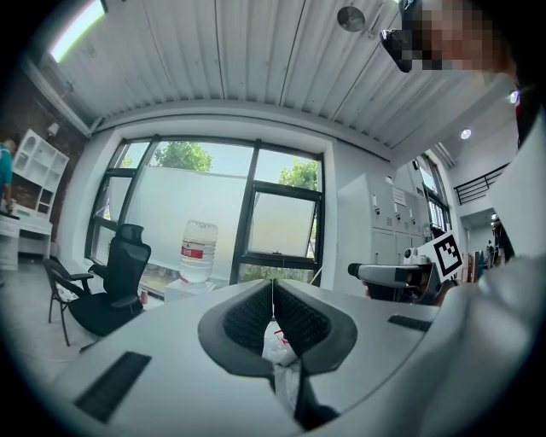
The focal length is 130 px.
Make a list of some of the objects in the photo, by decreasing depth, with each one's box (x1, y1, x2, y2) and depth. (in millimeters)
- white locker: [369, 179, 395, 230]; 896 mm
- white locker: [372, 230, 397, 265]; 845 mm
- large water bottle: [179, 220, 218, 283]; 791 mm

